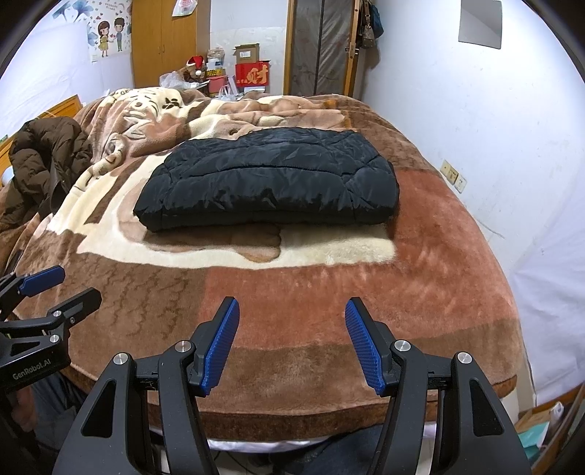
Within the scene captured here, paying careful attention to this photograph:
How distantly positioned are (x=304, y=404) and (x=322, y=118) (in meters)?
0.89

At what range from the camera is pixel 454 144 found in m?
1.02

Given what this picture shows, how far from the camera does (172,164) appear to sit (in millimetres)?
428

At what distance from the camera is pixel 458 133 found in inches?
37.69

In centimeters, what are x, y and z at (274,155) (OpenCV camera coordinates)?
(-2.9, -15.8, 37.4)

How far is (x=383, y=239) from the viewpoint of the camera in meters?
0.39

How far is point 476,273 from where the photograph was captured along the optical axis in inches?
11.86

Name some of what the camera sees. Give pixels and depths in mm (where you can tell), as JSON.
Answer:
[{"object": "brown padded coat", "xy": [48, 157]}, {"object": "red box", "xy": [252, 77], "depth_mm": 2114}, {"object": "wooden wardrobe", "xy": [165, 40]}, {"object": "black quilted jacket", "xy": [271, 179], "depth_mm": 353}]

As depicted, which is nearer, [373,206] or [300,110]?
[373,206]

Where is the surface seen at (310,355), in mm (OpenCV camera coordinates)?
(24, 138, 255)

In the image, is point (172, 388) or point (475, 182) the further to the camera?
point (475, 182)

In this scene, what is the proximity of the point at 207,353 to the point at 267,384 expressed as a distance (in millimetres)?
201

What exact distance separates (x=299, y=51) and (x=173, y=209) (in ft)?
10.09

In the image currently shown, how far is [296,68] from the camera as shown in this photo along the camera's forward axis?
233.4 centimetres

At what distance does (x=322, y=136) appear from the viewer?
44.4cm

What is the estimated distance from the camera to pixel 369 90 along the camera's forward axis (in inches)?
83.40

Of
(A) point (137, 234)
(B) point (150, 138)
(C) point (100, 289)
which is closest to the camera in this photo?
(C) point (100, 289)

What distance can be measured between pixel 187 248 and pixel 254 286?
15.7 centimetres
